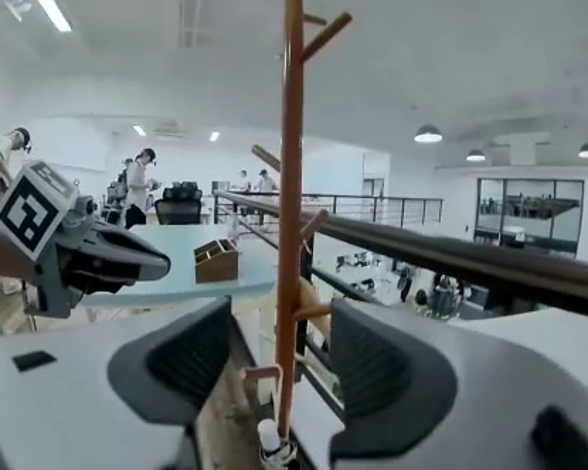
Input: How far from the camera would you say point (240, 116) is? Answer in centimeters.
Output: About 323.7 centimeters.
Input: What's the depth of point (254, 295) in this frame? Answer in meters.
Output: Around 0.820 meters.
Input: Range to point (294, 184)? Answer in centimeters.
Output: 29.2 centimeters or so.
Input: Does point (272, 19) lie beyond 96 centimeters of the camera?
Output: yes
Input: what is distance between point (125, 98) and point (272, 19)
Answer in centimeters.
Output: Approximately 263.0 centimeters.
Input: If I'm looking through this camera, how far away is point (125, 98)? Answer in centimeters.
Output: 239.6 centimeters from the camera.
